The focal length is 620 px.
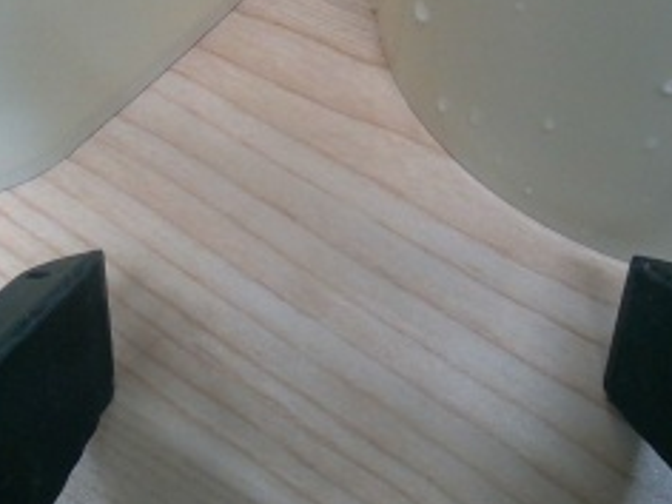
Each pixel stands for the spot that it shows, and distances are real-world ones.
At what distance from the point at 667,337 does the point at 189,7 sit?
0.105 m

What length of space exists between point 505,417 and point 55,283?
71mm

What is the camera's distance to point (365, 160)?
12.3 cm

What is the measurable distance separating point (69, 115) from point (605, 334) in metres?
0.104

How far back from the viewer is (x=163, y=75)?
0.428 ft

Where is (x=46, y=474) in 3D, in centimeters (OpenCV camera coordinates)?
(-3.3, 2.5, 6.8)

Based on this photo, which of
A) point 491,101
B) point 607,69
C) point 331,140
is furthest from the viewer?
point 331,140

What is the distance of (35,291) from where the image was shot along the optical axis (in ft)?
0.236

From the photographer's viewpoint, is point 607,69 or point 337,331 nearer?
point 607,69

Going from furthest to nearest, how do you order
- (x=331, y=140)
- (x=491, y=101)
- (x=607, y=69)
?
(x=331, y=140), (x=491, y=101), (x=607, y=69)

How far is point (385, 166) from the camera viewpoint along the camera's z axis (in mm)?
122

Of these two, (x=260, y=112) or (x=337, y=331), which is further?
(x=260, y=112)

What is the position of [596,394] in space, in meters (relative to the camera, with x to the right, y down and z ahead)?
(0.042, 0.023, 0.103)

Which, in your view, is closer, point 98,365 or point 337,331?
point 98,365

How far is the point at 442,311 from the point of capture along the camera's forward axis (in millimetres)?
108

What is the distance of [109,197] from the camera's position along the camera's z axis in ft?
0.380

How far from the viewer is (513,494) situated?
3.74 inches

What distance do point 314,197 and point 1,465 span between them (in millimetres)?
73

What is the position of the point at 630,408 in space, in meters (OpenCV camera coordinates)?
(0.043, 0.023, 0.093)

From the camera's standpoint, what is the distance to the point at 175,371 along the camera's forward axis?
10.1 centimetres

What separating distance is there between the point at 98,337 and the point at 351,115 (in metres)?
0.070

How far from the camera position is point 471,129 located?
113mm
